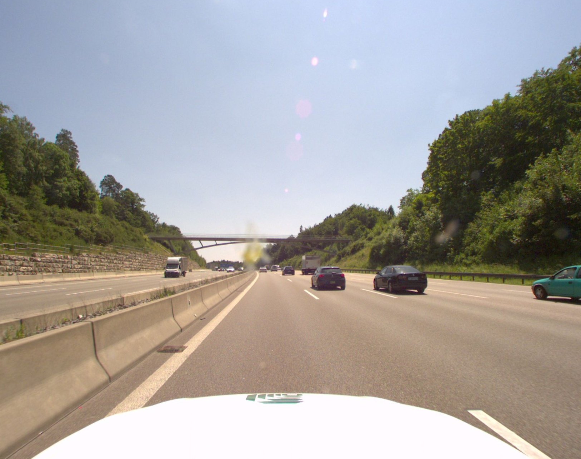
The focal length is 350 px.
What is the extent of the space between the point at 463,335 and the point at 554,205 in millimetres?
30382

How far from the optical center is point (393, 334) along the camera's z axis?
7.38 meters

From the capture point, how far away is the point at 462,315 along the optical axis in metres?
10.1

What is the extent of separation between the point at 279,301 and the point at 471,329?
7959 millimetres

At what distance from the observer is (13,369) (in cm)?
292

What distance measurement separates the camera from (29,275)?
120ft

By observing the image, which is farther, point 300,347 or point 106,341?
point 300,347

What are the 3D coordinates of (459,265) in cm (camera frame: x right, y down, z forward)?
(1984, 442, 4209)

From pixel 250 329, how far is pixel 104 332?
3991mm

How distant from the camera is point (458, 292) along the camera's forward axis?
60.9ft

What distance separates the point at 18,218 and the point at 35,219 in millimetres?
3415

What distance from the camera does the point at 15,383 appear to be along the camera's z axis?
293 cm

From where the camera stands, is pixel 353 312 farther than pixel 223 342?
Yes

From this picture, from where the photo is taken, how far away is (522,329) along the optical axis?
25.7 ft

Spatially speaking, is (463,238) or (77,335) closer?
(77,335)

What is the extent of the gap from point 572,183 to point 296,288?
22195 mm

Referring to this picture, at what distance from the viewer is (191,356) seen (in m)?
5.68

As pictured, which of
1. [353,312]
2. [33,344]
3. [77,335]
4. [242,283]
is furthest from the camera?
[242,283]

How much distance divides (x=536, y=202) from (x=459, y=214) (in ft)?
57.3

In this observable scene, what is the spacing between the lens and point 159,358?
5.47m

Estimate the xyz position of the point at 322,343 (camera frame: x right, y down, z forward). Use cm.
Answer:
(60, 218, 656)

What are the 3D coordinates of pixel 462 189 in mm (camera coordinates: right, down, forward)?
(25729, -5734, 54621)

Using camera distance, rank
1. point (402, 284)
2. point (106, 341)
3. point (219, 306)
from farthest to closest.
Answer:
point (402, 284) → point (219, 306) → point (106, 341)
